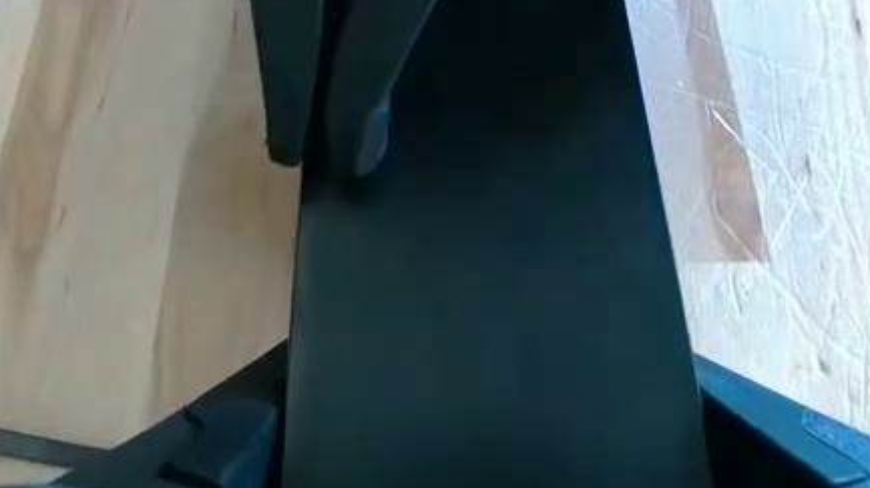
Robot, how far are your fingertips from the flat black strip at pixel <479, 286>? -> 0.030 metres.
